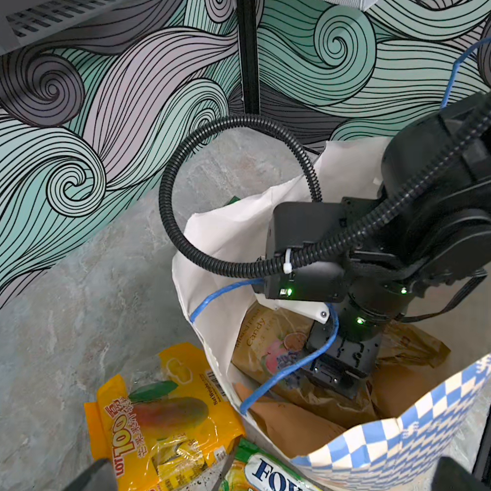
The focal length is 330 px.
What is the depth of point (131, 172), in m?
0.687
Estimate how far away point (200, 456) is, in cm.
37.2
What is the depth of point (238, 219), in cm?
30.9
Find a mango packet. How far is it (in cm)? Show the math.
Pixel: (167, 429)
Edge pixels: (135, 391), (187, 483)
Span in the image = √((187 - 135)² + (483 - 391)²) = 106 px
Physical span ≈ 11.4 cm
Depth = focal length × physical span / span in the image = 330 × 11.4 / 106 = 35.5 cm
